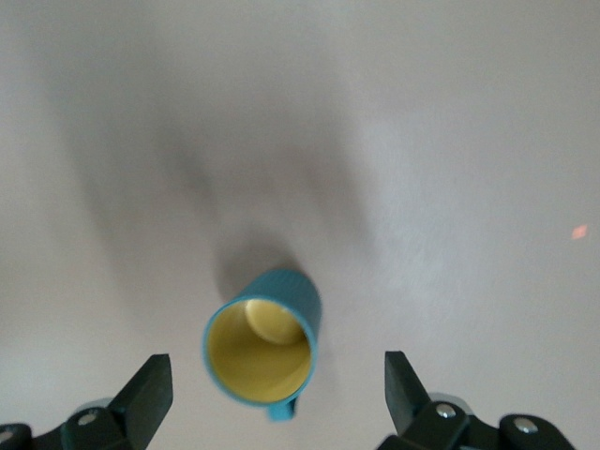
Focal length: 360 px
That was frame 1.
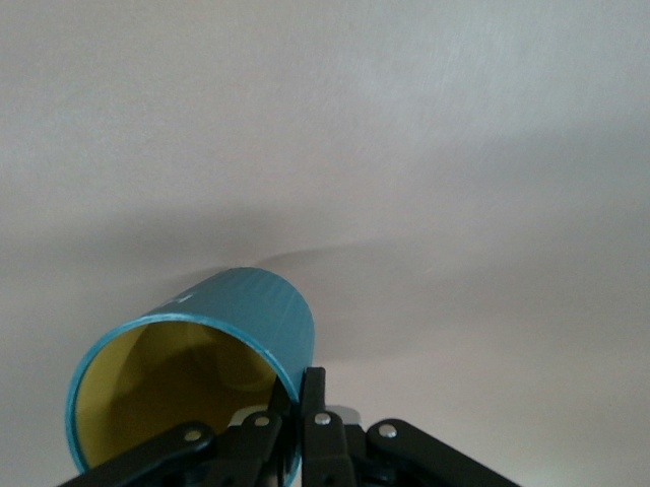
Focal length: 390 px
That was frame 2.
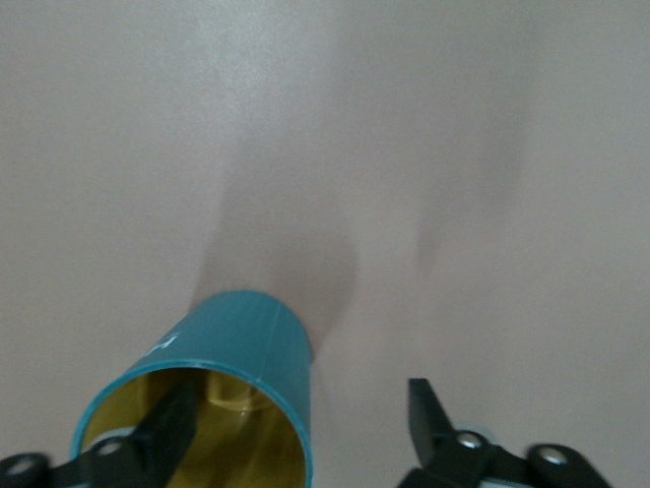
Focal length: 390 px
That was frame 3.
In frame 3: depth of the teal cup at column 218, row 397 About 0.225 m
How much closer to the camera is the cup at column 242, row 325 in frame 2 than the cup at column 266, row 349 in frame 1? 0.191 m
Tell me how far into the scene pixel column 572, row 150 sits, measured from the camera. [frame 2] About 0.245 m
